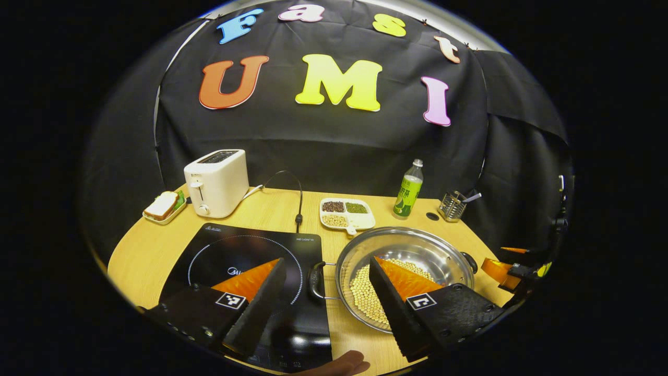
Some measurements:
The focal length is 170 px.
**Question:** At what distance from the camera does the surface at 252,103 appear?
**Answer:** The range from the camera to the surface at 252,103 is 51.0 cm.

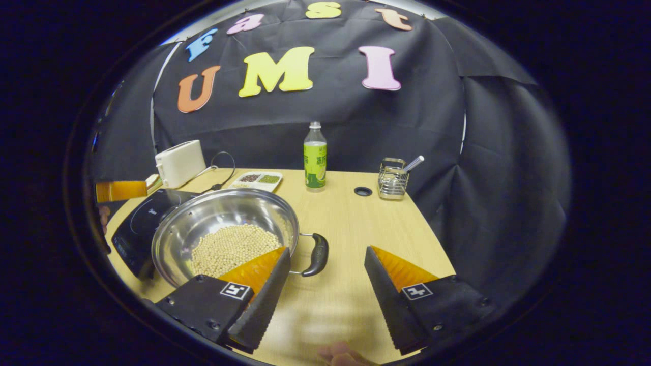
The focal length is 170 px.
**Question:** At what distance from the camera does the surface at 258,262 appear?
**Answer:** The range from the camera to the surface at 258,262 is 10.9 cm.

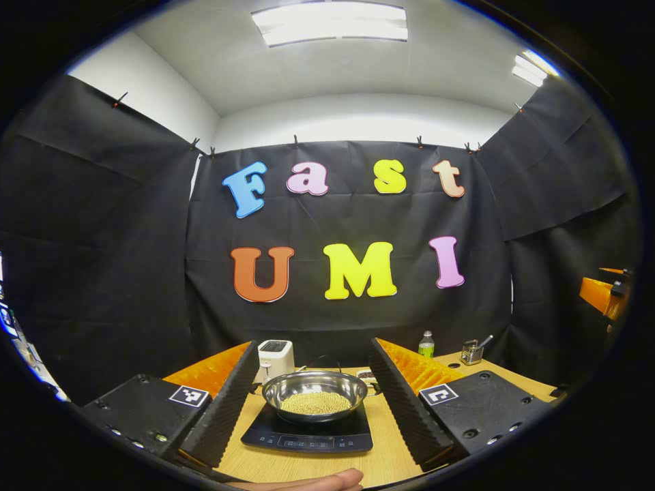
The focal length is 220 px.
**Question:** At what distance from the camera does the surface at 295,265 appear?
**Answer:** The range from the camera to the surface at 295,265 is 101.6 cm.

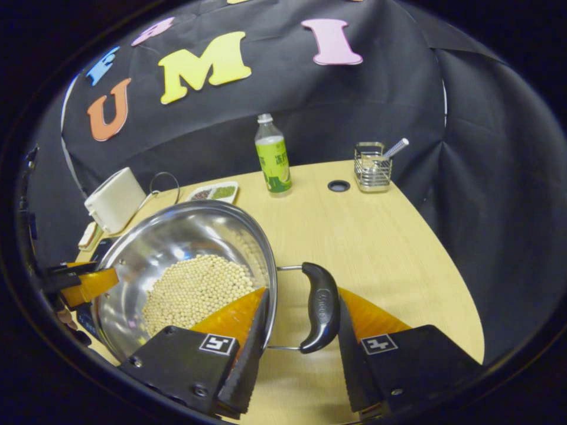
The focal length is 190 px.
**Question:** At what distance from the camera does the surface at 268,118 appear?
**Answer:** The range from the camera to the surface at 268,118 is 34.7 cm.

